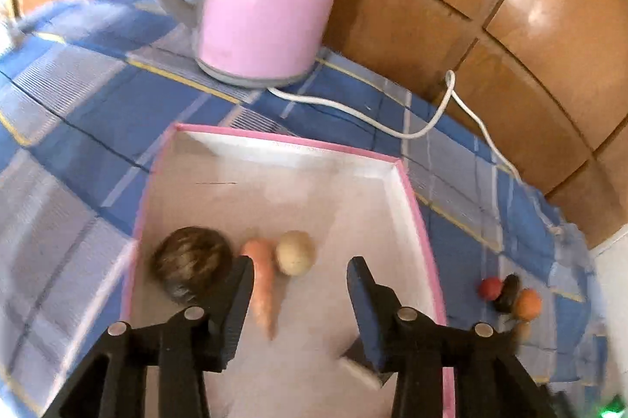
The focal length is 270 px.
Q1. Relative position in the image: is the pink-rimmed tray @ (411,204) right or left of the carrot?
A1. right

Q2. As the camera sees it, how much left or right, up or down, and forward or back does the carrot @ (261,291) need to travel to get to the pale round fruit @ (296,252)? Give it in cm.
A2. right: 2.0cm; up: 2.1cm; forward: 1.1cm

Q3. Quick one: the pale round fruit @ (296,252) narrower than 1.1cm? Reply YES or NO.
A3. NO

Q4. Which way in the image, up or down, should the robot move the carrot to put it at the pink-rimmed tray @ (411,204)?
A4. up

